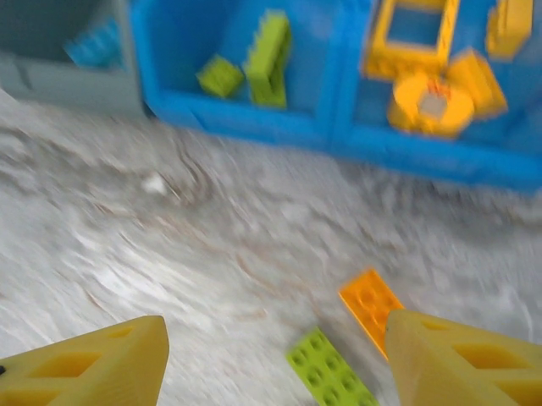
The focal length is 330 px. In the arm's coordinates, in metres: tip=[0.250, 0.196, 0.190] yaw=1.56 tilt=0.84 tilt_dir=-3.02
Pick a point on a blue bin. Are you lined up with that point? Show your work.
Blue bin: at (254, 114)
Going straight down, the gripper lands at: (306, 333)
Gap right in the image: about -0.029 m
Gap up in the image: about 0.156 m
Image right, in the arm's axes = (cos(yaw), sin(yaw)) = (cos(1.56), sin(1.56)) = (0.011, 1.000)
Image up, in the arm's axes = (-sin(yaw), cos(yaw)) = (-1.000, 0.011)
Move = gap right * image right + gap up * image up = -0.029 * (0.011, 1.000) + 0.156 * (-1.000, 0.011) = (-0.156, -0.027) m
Goal = tip + move = (0.250, 0.196) + (-0.156, -0.027) = (0.094, 0.169) m
Length of the move = sqrt((-0.156)^2 + (-0.027)^2) = 0.158 m
Lined up (within 0.02 m)? 0.158 >= 0.02, so no
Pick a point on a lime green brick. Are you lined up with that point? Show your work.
Lime green brick: at (330, 368)
Going straight down, the gripper lands at: (306, 333)
Gap right in the image: about 0.015 m
Gap up in the image: about -0.024 m
Image right, in the arm's axes = (cos(yaw), sin(yaw)) = (cos(1.56), sin(1.56)) = (0.011, 1.000)
Image up, in the arm's axes = (-sin(yaw), cos(yaw)) = (-1.000, 0.011)
Move = gap right * image right + gap up * image up = 0.015 * (0.011, 1.000) + (-0.024) * (-1.000, 0.011) = (0.024, 0.015) m
Goal = tip + move = (0.250, 0.196) + (0.024, 0.015) = (0.274, 0.211) m
Length of the move = sqrt(0.024^2 + 0.015^2) = 0.028 m
Lined up (within 0.02 m)? 0.028 >= 0.02, so no
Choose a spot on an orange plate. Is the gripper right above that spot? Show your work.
Orange plate: at (373, 300)
Going straight down, the gripper lands at: (306, 333)
Gap right in the image: about 0.048 m
Gap up in the image: about 0.021 m
Image right, in the arm's axes = (cos(yaw), sin(yaw)) = (cos(1.56), sin(1.56)) = (0.011, 1.000)
Image up, in the arm's axes = (-sin(yaw), cos(yaw)) = (-1.000, 0.011)
Move = gap right * image right + gap up * image up = 0.048 * (0.011, 1.000) + 0.021 * (-1.000, 0.011) = (-0.020, 0.048) m
Goal = tip + move = (0.250, 0.196) + (-0.020, 0.048) = (0.230, 0.244) m
Length of the move = sqrt((-0.020)^2 + 0.048^2) = 0.052 m
Lined up (within 0.02 m)? 0.052 >= 0.02, so no
